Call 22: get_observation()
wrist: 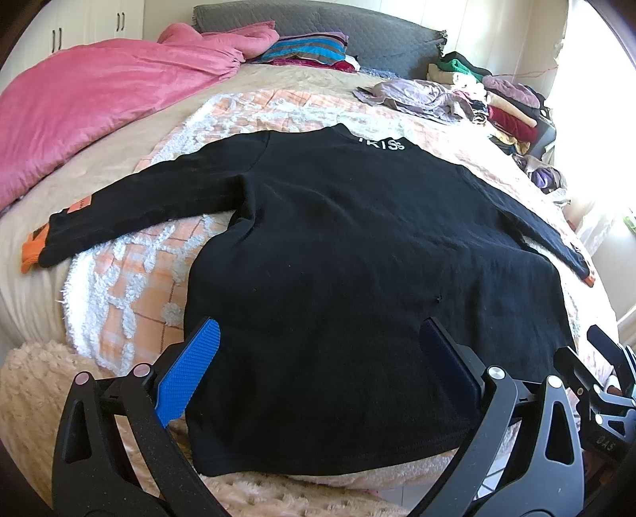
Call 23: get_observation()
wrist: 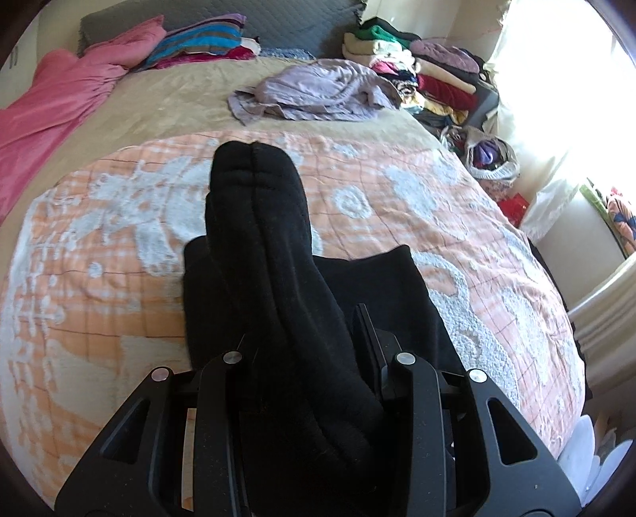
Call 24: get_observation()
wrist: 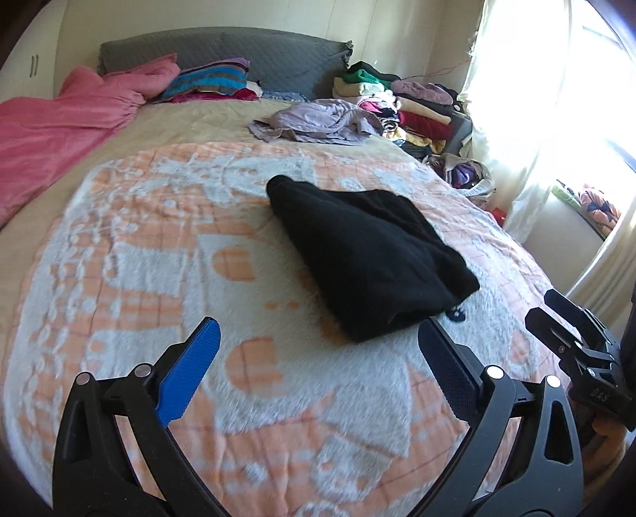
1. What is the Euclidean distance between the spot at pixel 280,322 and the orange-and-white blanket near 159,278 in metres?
0.136 m
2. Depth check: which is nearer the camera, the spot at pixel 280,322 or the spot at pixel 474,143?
the spot at pixel 280,322
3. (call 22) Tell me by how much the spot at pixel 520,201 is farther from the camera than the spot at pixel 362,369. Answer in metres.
0.238 m
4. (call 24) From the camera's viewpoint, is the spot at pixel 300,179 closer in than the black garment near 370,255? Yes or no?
no
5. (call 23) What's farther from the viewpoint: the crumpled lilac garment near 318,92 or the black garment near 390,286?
the crumpled lilac garment
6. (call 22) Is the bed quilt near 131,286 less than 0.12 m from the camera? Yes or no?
no
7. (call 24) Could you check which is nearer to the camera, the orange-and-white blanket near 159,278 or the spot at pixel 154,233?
the orange-and-white blanket near 159,278
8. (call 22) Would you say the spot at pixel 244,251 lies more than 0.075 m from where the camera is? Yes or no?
yes
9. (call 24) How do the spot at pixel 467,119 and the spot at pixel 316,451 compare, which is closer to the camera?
the spot at pixel 316,451
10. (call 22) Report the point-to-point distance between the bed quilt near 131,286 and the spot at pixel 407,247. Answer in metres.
0.243 m
